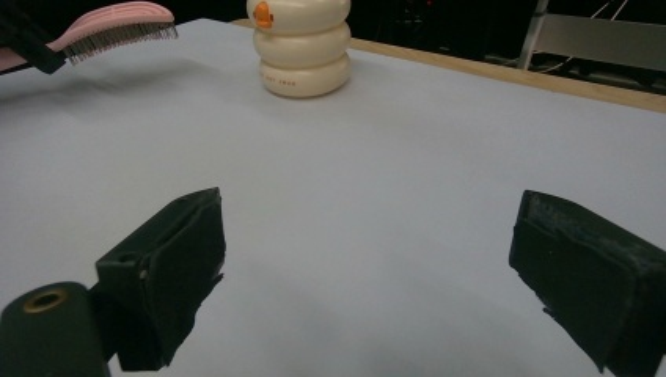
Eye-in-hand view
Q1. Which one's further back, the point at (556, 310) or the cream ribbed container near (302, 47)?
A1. the cream ribbed container near (302, 47)

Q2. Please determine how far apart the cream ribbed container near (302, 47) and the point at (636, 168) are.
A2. 29.0 centimeters

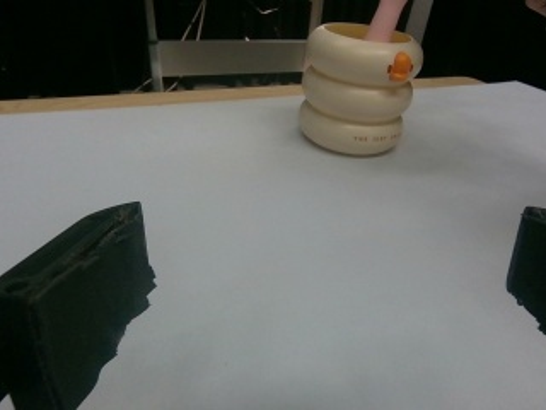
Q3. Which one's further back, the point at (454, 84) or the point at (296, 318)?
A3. the point at (454, 84)

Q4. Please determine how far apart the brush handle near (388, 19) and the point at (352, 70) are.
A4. 6.6 centimeters

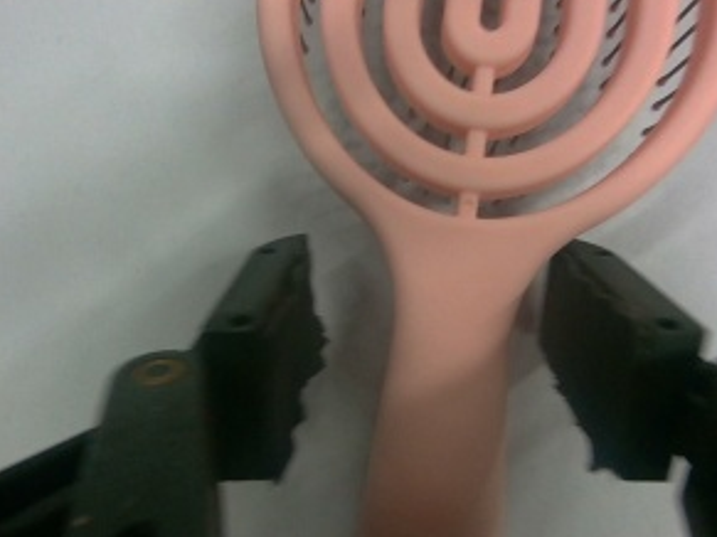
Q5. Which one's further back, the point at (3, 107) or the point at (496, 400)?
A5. the point at (3, 107)

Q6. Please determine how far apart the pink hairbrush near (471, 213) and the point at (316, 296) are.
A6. 4.3 centimeters

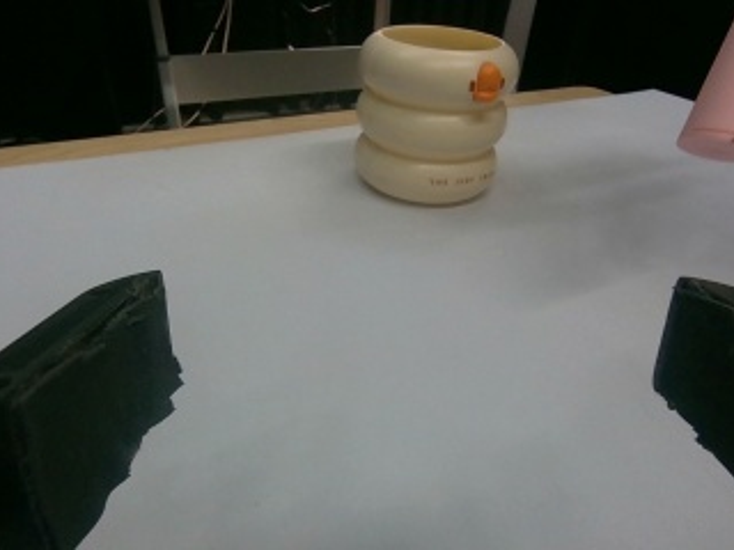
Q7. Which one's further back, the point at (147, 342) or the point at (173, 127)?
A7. the point at (173, 127)

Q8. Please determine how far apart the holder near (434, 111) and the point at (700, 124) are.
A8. 13.9 centimeters

